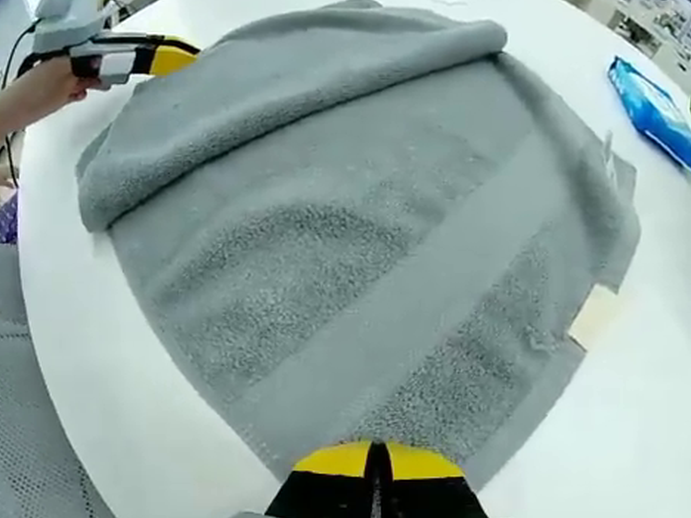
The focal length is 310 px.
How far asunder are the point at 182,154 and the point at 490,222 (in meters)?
0.184

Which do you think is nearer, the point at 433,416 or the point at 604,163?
the point at 433,416

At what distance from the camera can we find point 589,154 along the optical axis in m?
0.181

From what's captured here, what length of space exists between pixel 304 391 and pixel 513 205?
0.145 m

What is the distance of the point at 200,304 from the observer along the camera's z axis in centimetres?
13.7

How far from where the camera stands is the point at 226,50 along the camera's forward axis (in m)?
0.240

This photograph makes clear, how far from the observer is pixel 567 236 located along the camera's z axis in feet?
0.485

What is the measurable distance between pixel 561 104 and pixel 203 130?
0.289 m

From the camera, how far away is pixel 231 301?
13.7 centimetres

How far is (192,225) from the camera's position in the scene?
0.512 ft

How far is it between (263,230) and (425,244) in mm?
80

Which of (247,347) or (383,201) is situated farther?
(383,201)

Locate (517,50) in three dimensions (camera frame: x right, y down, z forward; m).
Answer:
(0.179, -0.240, 0.251)

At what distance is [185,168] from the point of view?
16.9cm

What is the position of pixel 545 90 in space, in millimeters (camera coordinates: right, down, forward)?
(172, -159, 209)

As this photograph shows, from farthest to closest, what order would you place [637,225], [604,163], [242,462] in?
[604,163], [637,225], [242,462]

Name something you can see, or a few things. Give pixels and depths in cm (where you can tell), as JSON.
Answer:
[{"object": "towel", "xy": [359, 229], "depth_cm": 15.1}, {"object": "white table", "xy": [684, 406]}, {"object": "blue packet", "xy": [657, 114]}, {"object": "pale tag", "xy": [592, 318], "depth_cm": 12.7}]

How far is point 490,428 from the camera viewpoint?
0.356ft
